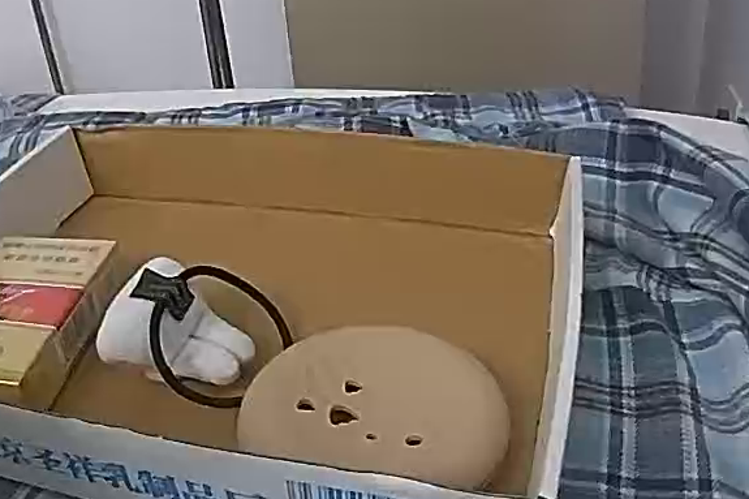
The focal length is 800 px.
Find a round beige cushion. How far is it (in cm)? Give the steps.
Position in the image: (364, 398)
Endpoints: (255, 377), (508, 422)
Span in pixels = √((508 − 255)² + (422 − 377)²) = 257 px
Physical span ≈ 8.1 cm
Distance = focal length × physical span ÷ span in pixels = 800 × 8.1 ÷ 257 = 25.2 cm
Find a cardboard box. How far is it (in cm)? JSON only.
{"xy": [451, 239], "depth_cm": 33.5}
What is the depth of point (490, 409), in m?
0.237
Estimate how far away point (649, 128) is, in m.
0.337
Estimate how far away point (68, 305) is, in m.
0.286
